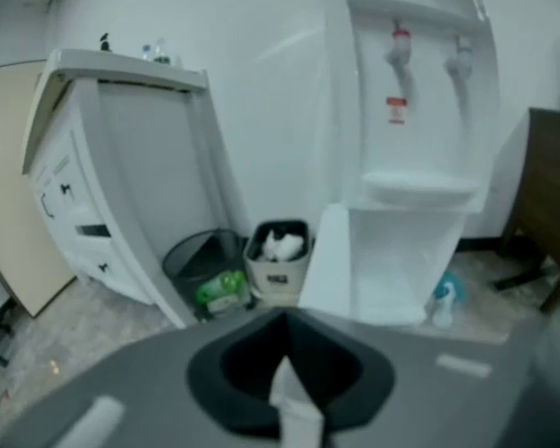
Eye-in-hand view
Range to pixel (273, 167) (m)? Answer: 0.606 m
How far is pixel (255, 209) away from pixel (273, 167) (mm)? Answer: 198 mm
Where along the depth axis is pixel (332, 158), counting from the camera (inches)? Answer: 21.2 in
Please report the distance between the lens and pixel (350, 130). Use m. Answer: 0.224 m
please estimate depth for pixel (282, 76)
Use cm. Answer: 44.4 cm
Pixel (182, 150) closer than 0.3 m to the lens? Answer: no
